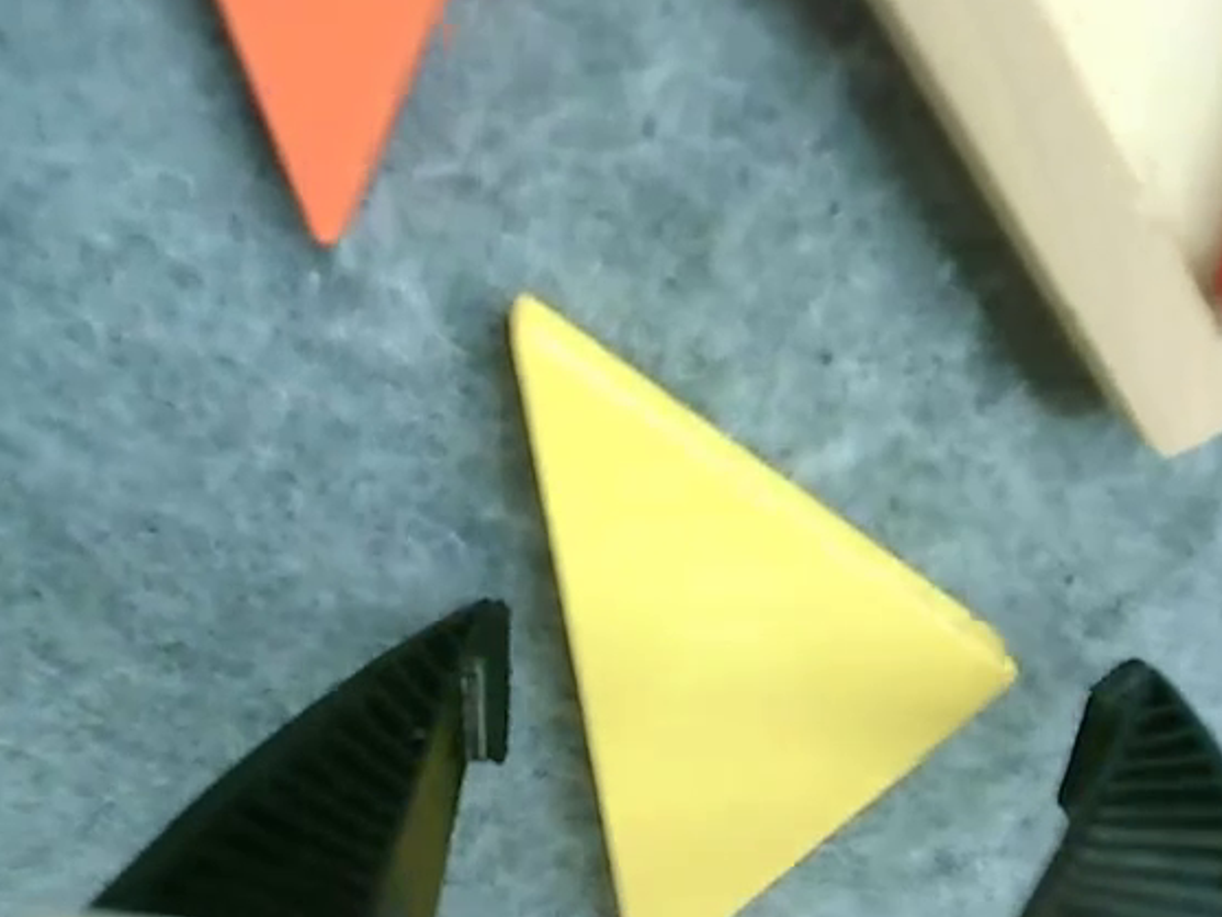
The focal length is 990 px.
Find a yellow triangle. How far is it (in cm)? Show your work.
Position in the image: (771, 665)
Edge pixels: (570, 637), (912, 572)
Apparent size = √((912 − 570)² + (637 − 572)²) = 348 px
True size ≈ 3.9 cm
Depth = focal length × true size ÷ apparent size = 990 × 3.9 ÷ 348 = 11.1 cm
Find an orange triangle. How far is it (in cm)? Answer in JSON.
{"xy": [332, 1], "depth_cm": 8.0}
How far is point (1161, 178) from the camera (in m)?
0.090
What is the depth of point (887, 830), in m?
0.131
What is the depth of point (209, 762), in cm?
12.8
